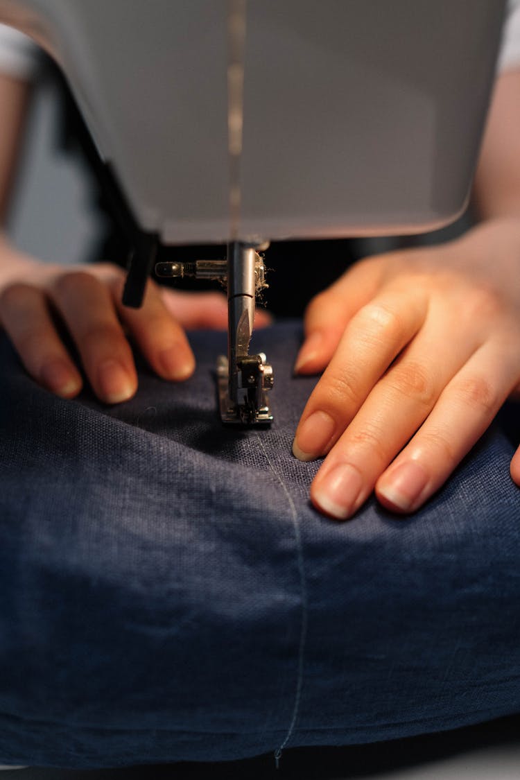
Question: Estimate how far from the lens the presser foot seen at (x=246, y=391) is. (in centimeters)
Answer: ~33.9cm

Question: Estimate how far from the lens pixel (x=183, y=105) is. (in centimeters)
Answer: ~27.1cm

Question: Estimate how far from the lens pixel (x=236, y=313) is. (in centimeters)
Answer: ~32.3cm

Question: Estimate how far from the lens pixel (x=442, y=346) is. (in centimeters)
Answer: ~35.9cm

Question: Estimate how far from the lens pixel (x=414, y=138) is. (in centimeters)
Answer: ~28.2cm

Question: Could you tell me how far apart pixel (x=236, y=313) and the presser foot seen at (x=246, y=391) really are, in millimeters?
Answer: ~29mm

